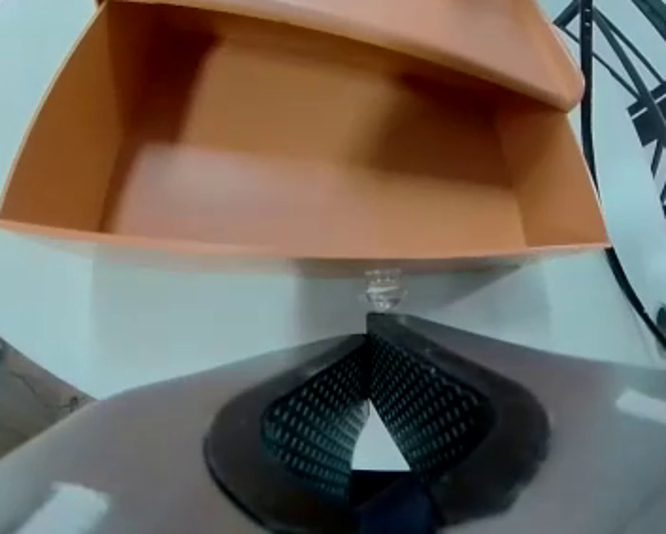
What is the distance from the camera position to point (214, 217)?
0.390ft

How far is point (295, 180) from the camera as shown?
130mm

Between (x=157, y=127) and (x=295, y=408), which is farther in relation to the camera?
(x=157, y=127)

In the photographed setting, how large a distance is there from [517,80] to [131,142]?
0.184 meters

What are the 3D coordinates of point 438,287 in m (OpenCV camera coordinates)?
(0.056, 0.013, 0.150)

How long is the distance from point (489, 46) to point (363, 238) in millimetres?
112

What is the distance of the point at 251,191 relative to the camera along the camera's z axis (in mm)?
124

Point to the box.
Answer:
(293,133)

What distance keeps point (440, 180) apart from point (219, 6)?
0.453 feet

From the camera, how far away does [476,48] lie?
0.294 ft

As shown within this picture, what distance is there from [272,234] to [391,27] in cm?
9.9

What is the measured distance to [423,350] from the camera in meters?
0.085

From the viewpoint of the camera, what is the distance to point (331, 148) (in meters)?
0.135

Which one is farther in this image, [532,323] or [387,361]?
[532,323]

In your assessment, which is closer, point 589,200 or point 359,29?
point 359,29

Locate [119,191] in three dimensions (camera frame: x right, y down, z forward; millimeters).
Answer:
(-95, -28, 108)

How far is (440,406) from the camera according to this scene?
7.7 centimetres

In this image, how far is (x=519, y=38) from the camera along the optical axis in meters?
0.104
